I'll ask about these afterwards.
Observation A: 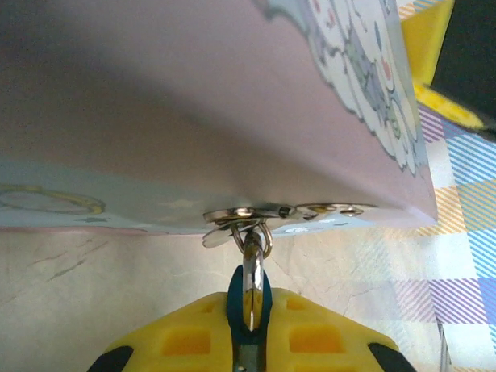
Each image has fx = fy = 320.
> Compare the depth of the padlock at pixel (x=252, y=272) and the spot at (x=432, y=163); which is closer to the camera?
padlock at pixel (x=252, y=272)
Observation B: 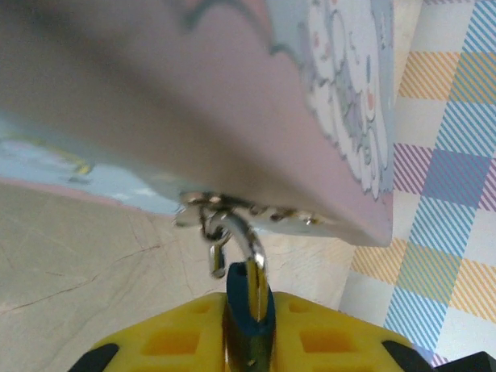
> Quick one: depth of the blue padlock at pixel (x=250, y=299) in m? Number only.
0.076
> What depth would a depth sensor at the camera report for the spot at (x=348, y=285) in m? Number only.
0.638
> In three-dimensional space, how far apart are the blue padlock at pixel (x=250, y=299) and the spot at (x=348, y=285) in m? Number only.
0.623
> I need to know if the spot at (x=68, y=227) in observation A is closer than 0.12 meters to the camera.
yes
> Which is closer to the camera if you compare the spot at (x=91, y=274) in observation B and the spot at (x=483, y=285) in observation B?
spot at (x=91, y=274) in observation B
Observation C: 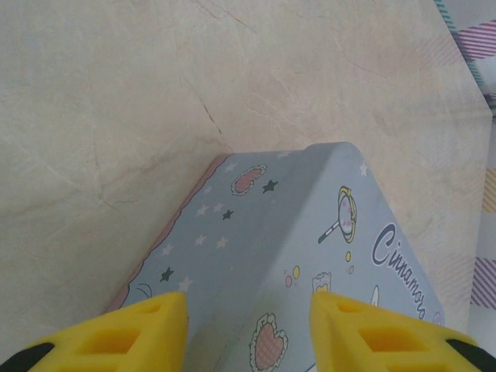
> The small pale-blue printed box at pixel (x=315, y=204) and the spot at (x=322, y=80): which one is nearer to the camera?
small pale-blue printed box at pixel (x=315, y=204)
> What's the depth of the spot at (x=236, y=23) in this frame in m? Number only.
0.177
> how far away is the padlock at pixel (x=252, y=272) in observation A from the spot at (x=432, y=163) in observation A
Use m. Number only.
0.639
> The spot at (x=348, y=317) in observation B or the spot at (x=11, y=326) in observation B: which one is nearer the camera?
spot at (x=348, y=317) in observation B
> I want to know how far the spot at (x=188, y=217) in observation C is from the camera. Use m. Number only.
0.146
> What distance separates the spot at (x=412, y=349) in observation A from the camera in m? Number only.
0.375
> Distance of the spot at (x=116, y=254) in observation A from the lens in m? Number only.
0.091
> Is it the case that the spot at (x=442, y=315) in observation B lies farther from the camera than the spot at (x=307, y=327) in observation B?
yes
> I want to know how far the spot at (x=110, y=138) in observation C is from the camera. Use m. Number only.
0.134
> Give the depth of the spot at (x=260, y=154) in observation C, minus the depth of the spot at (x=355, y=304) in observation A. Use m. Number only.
-0.094
